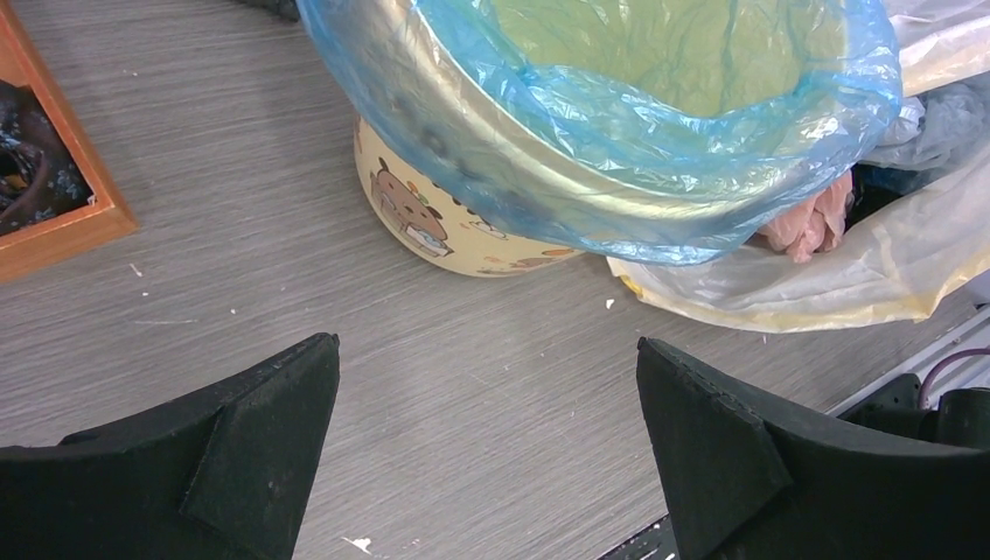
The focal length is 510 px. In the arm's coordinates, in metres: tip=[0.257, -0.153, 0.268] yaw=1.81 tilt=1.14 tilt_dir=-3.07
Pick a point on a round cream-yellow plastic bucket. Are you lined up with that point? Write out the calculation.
Round cream-yellow plastic bucket: at (438, 228)
Going straight down, the gripper lands at: (378, 382)
Offset right in the picture ≈ 0.020 m
Offset up in the picture ≈ 0.092 m
Picture right, in the arm's axes = (cos(yaw), sin(yaw)) = (cos(1.81), sin(1.81)) = (-0.237, 0.972)
Picture up, in the arm's axes = (-sin(yaw), cos(yaw)) = (-0.972, -0.237)
Move = offset right × picture right + offset up × picture up = 0.020 × (-0.237, 0.972) + 0.092 × (-0.972, -0.237) = (-0.094, -0.002) m
Goal = tip + move = (0.257, -0.153) + (-0.094, -0.002) = (0.163, -0.155) m
Length of the move = √((-0.094)² + (-0.002)²) = 0.094 m
Lined up (within 0.02 m)? 0.094 ≥ 0.02, so no
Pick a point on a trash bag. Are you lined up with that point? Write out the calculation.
Trash bag: at (627, 125)
Going straight down, the gripper lands at: (378, 382)
Offset right in the picture ≈ 0.066 m
Offset up in the picture ≈ 0.093 m
Picture right, in the arm's axes = (cos(yaw), sin(yaw)) = (cos(1.81), sin(1.81)) = (-0.237, 0.972)
Picture up, in the arm's axes = (-sin(yaw), cos(yaw)) = (-0.972, -0.237)
Move = offset right × picture right + offset up × picture up = 0.066 × (-0.237, 0.972) + 0.093 × (-0.972, -0.237) = (-0.106, 0.042) m
Goal = tip + move = (0.257, -0.153) + (-0.106, 0.042) = (0.151, -0.111) m
Length of the move = √((-0.106)² + 0.042²) = 0.114 m
Lined up (within 0.02 m)? 0.114 ≥ 0.02, so no
